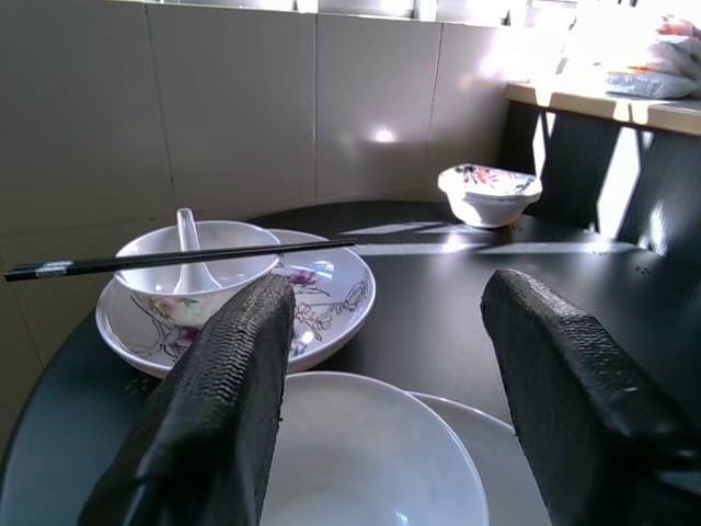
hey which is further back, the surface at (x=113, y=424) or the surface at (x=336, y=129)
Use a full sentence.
Of the two, the surface at (x=113, y=424) and the surface at (x=336, y=129), the farther is the surface at (x=336, y=129).

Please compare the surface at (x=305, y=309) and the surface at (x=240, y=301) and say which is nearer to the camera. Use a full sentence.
Between the surface at (x=305, y=309) and the surface at (x=240, y=301), the one that comes first in depth is the surface at (x=240, y=301).

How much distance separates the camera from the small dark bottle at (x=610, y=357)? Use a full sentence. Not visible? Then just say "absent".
absent

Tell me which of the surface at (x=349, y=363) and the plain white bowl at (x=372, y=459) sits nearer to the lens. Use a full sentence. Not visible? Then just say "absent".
Between the surface at (x=349, y=363) and the plain white bowl at (x=372, y=459), the lens is nearest to the plain white bowl at (x=372, y=459).

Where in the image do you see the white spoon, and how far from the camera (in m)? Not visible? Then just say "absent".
(x=186, y=236), 0.396 meters

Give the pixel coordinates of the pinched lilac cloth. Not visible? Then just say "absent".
absent

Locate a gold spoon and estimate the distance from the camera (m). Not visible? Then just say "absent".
absent

